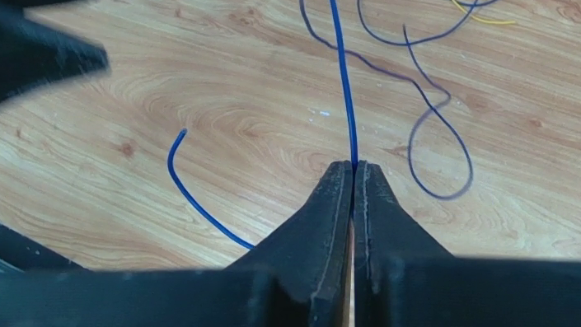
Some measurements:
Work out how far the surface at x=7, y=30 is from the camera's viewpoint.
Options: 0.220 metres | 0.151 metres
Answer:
0.220 metres
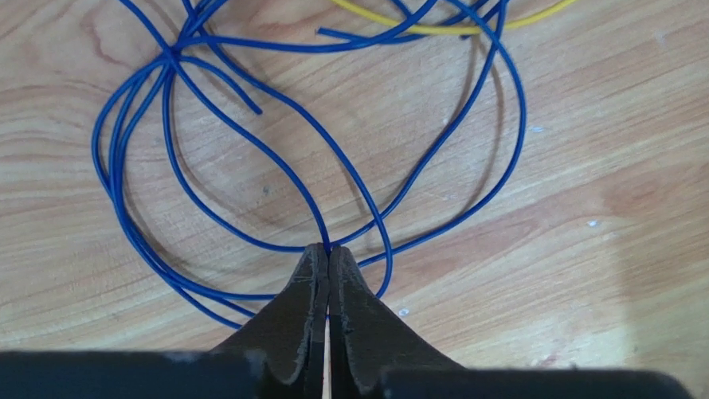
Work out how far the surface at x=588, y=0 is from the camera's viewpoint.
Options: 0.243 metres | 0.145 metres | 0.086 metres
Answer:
0.145 metres
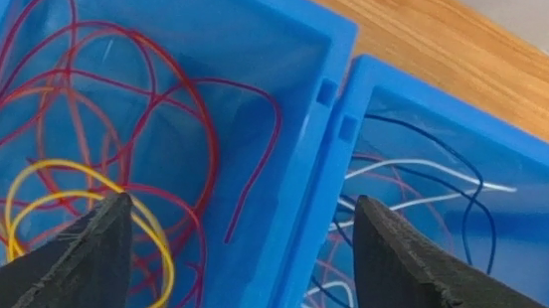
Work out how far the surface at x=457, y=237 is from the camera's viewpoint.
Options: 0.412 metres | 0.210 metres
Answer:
0.412 metres
